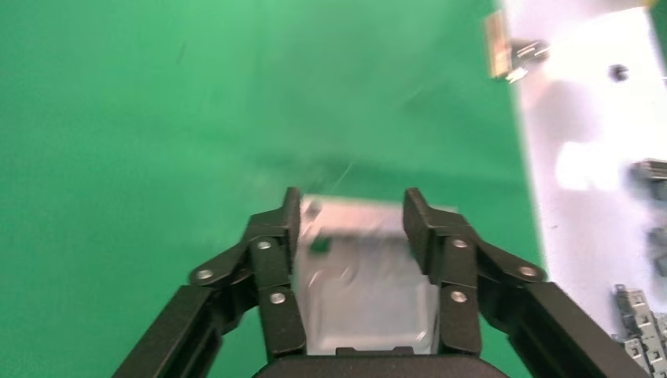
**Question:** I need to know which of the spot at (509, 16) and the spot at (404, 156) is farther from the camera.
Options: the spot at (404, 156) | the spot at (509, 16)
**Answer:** the spot at (509, 16)

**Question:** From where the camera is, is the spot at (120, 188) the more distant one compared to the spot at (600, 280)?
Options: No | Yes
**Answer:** No

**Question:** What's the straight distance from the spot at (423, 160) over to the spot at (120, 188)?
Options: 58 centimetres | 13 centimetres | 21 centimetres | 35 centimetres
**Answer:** 21 centimetres

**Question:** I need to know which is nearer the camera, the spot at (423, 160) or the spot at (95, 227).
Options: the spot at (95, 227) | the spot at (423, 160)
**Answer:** the spot at (95, 227)

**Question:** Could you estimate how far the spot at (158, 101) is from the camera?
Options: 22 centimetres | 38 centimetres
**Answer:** 22 centimetres

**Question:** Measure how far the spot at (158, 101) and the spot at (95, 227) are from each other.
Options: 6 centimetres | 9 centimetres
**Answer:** 9 centimetres

